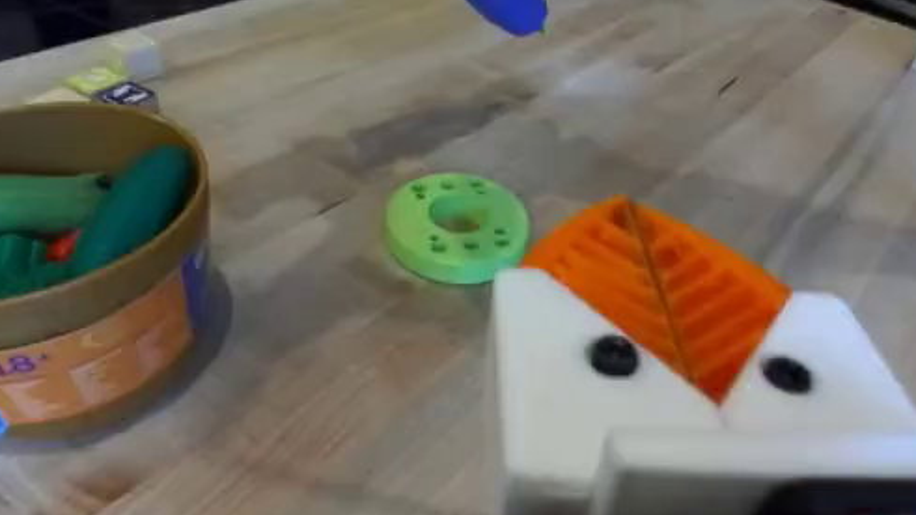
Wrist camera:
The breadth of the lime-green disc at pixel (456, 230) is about 9 centimetres.
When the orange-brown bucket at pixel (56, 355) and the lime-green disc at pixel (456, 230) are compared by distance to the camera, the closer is the orange-brown bucket.
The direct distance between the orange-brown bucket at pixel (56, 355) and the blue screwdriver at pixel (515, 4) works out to 28 centimetres.
